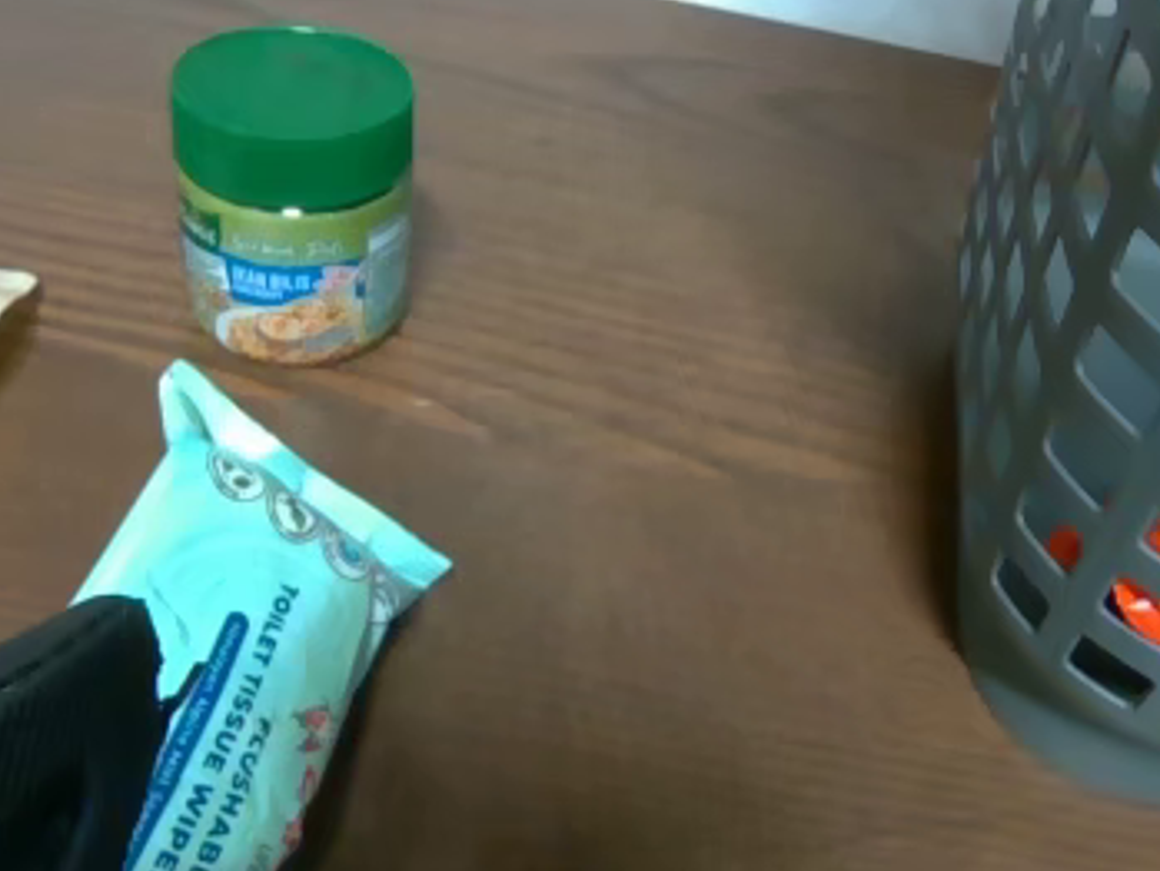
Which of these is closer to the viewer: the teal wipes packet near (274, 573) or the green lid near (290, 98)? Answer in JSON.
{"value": "teal wipes packet"}
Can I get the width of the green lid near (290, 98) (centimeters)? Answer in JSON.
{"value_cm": 6.1}
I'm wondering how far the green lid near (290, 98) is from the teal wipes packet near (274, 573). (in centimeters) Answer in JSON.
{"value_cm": 13.4}
